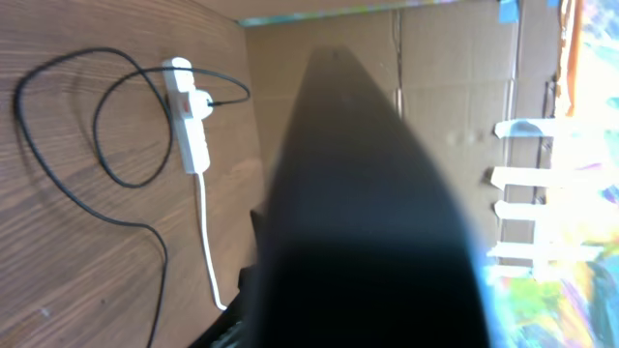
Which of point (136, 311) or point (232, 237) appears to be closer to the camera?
point (136, 311)

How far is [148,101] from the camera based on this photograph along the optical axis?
0.499m

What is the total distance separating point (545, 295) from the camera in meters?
1.022

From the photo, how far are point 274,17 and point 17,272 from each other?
0.800 meters

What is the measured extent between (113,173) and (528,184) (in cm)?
104.3

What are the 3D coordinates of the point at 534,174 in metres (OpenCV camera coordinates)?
(0.658, 0.000, 0.914)

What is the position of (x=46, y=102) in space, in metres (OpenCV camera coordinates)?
(-0.283, -0.077, 0.335)

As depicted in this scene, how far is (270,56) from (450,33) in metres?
0.508

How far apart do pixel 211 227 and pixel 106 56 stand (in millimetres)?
380

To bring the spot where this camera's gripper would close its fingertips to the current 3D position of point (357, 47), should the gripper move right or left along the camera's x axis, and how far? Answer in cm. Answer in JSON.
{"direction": "right", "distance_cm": 13.5}

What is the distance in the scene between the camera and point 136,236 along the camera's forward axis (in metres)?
0.458

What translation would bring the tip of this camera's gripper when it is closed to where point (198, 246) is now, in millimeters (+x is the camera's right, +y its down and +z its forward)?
(-221, 110, 529)

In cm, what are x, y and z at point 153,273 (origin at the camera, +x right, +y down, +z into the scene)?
(-24.5, 15.4, 48.9)

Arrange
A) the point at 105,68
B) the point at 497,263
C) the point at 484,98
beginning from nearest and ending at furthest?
the point at 105,68 → the point at 484,98 → the point at 497,263

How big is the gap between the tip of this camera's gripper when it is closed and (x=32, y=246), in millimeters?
356

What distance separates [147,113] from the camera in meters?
0.495

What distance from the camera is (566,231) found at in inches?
37.46

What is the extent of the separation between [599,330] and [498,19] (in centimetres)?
105.0

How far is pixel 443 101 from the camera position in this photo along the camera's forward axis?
35.19 inches

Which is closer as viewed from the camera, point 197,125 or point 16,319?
point 16,319

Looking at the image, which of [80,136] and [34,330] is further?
[80,136]

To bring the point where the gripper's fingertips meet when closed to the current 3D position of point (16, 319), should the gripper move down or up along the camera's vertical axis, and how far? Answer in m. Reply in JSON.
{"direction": "down", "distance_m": 0.105}

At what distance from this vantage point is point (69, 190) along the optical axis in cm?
35.6

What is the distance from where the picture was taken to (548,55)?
0.825 metres

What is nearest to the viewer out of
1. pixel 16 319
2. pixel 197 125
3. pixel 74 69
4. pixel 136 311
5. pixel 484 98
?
pixel 16 319

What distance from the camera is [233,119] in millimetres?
824

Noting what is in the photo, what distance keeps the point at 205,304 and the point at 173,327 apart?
0.358 feet
